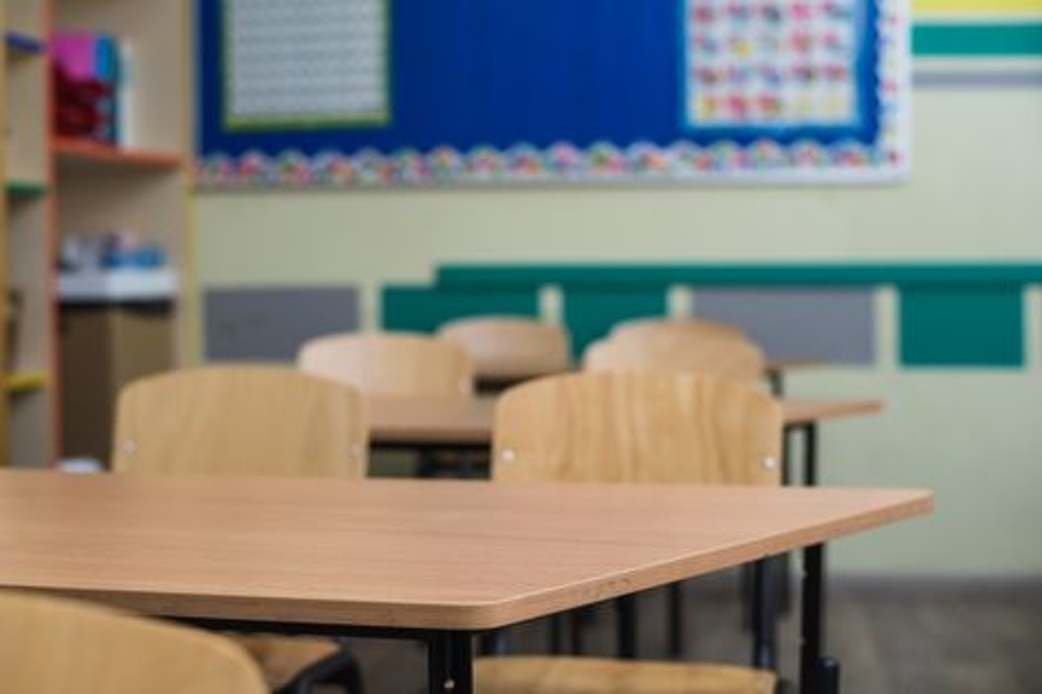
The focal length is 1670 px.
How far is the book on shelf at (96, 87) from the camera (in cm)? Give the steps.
Edge pixels: (90, 31), (90, 140)
Actual size: about 29.9 cm
Size in pixels = 140 - 31 = 109 px
Depth = focal length * actual size / size in pixels = 1670 * 29.9 / 109 = 458.1 cm
